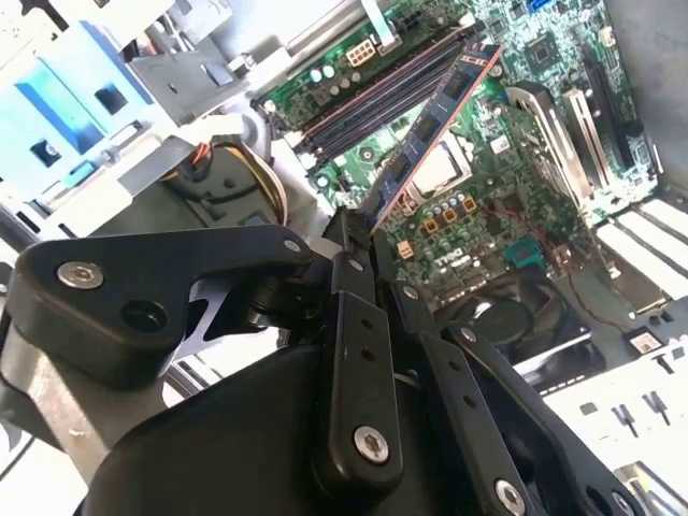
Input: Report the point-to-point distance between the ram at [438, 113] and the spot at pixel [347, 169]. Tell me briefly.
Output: Around 21.1 cm.
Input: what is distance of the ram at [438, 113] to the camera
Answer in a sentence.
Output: The camera is 14.6 cm from the ram at [438, 113].
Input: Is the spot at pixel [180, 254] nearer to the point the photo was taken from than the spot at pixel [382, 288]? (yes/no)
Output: Yes
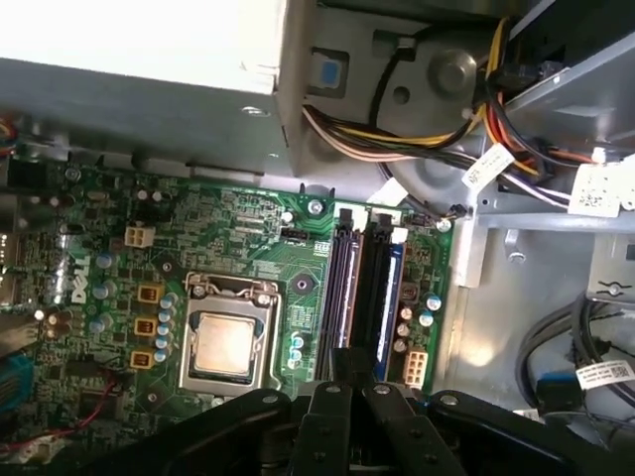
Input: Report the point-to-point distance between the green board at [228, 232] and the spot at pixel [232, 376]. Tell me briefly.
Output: Around 8.1 cm.
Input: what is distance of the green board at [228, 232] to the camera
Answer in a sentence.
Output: The camera is 21.6 cm from the green board at [228, 232].
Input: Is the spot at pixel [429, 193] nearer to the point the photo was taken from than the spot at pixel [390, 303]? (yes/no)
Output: No
